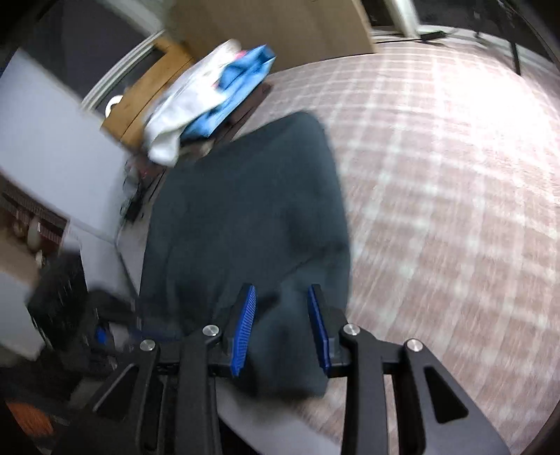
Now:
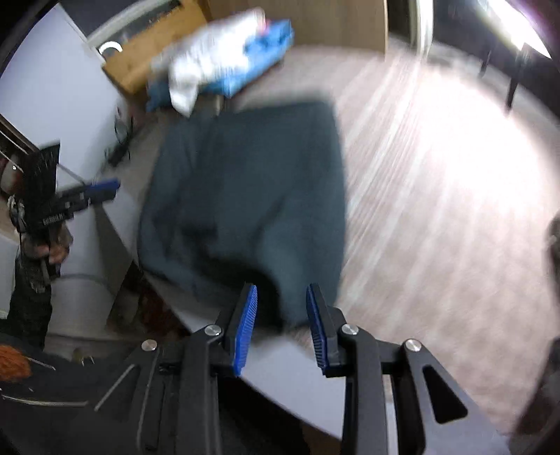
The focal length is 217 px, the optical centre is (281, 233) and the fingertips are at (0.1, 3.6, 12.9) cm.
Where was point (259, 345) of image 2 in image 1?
[266, 418]
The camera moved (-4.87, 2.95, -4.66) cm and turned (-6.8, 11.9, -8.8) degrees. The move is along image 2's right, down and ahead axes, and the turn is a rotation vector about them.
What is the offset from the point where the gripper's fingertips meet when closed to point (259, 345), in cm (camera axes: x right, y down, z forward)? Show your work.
Same point in image 1: (266, 418)
Lens distortion: too large to triangulate
Depth ~ 20.3 cm
Right of the camera ~ -2.2 cm
Down from the camera ~ 11.7 cm
Offset = (right, down, depth) - fingertips = (-2.2, 11.7, 20.3) - (0.1, 3.6, 12.9) = (-2.3, 8.1, 7.4) cm
Between the fingers? no
